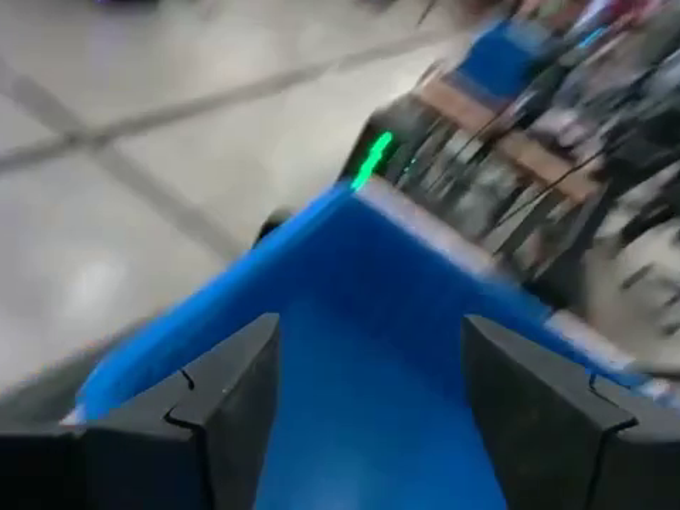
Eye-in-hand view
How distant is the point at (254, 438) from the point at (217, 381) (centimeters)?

1.7cm

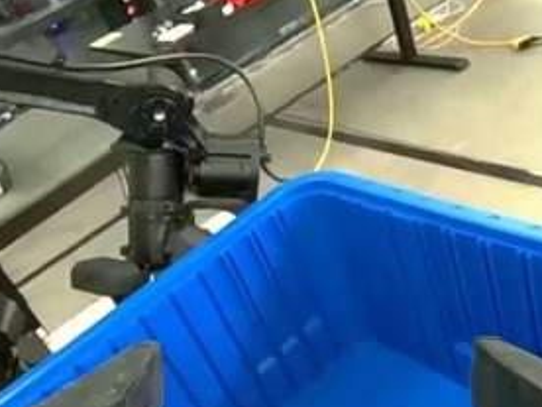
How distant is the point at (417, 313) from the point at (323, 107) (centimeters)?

306.5cm

